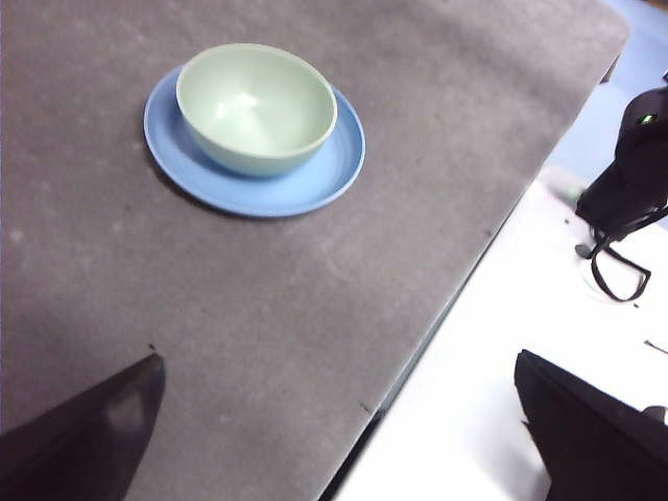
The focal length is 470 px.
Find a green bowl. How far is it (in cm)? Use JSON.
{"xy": [258, 109], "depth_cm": 46.9}
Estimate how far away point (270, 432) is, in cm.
32.4
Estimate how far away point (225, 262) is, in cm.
38.4
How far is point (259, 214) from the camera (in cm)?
40.0
